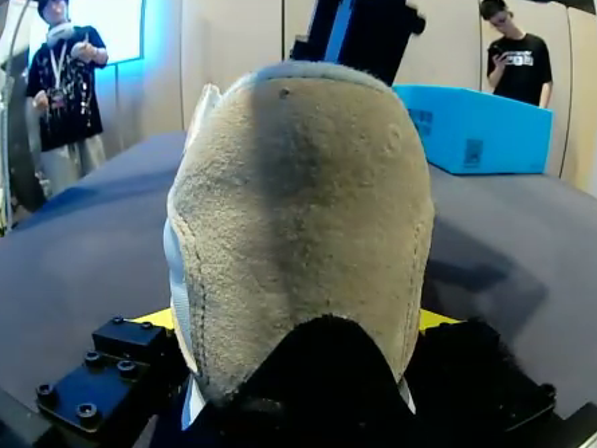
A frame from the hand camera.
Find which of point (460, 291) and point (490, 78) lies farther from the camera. Point (490, 78)
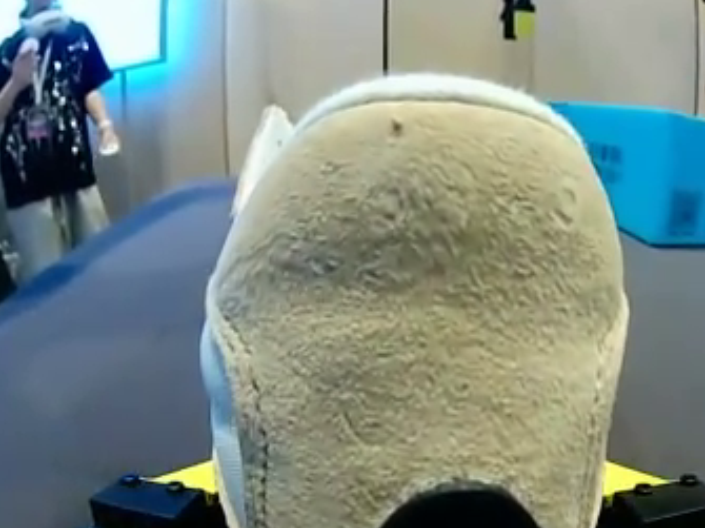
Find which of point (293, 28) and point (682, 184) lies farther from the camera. Point (293, 28)
